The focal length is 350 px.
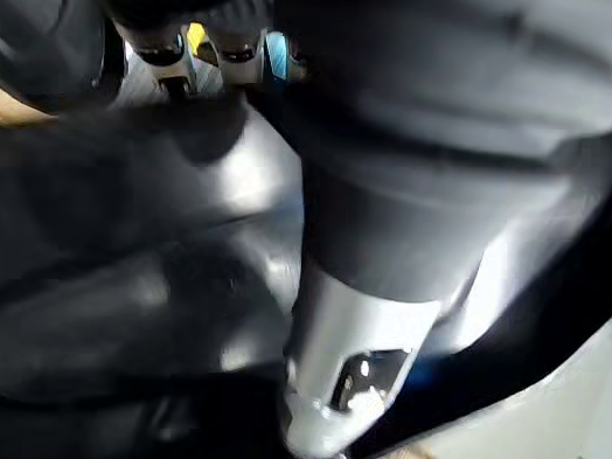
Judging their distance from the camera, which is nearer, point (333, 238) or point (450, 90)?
point (450, 90)

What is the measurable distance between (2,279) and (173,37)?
0.367 feet

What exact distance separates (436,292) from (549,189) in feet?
0.104

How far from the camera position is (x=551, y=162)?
0.065 metres

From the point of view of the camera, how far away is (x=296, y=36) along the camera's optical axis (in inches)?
2.54

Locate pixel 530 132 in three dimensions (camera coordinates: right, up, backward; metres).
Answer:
(0.037, 0.016, -0.060)

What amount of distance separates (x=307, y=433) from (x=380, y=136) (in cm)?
10.0

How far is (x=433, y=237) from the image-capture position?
72 millimetres

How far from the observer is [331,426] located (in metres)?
0.118

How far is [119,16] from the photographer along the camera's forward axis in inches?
4.01

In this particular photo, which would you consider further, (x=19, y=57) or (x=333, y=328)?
(x=19, y=57)

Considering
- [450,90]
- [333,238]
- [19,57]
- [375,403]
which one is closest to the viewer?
[450,90]

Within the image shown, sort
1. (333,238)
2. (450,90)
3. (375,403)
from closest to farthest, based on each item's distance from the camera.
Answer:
(450,90) → (333,238) → (375,403)

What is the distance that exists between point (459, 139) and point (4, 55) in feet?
1.074

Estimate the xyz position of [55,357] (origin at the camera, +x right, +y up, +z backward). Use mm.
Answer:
(-111, -57, -152)

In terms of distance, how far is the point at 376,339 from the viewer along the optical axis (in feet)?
0.308

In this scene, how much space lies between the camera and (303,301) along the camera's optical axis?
106 millimetres

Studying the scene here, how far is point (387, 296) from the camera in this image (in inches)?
3.35

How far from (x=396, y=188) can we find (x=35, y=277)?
0.479 feet

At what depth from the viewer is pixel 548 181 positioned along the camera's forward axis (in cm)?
6.5

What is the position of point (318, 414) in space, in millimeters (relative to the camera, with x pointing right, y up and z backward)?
(4, -64, -122)

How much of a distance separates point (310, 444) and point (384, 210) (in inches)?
3.61

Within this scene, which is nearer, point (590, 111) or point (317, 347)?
point (590, 111)
